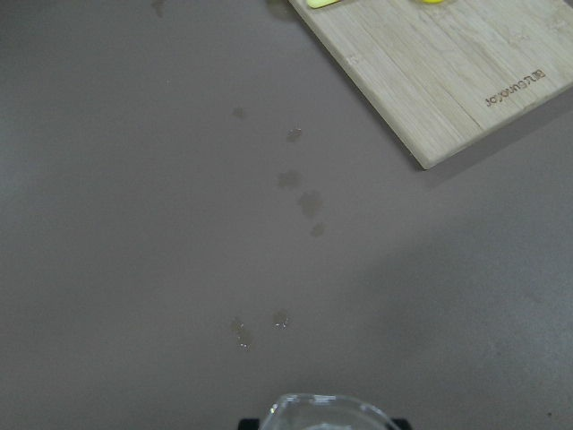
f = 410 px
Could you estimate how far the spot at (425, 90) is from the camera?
16.6 inches.
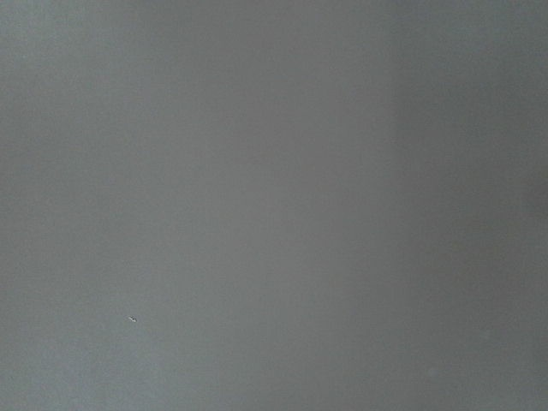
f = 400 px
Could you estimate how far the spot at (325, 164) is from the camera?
15.1 inches.
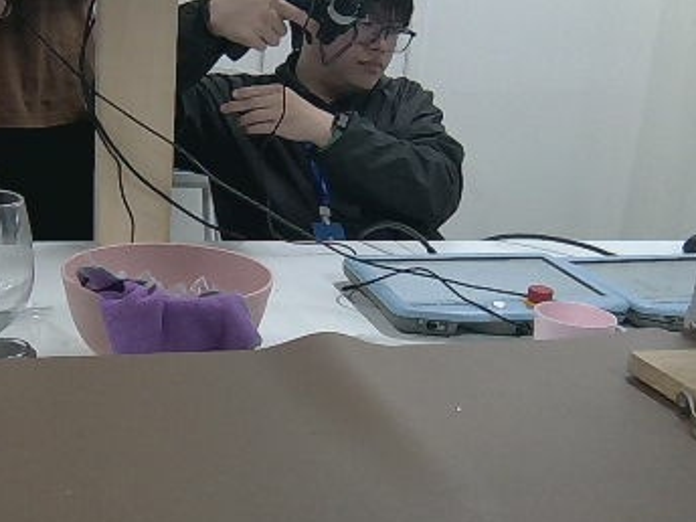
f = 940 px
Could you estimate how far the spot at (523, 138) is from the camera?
115.8 inches.
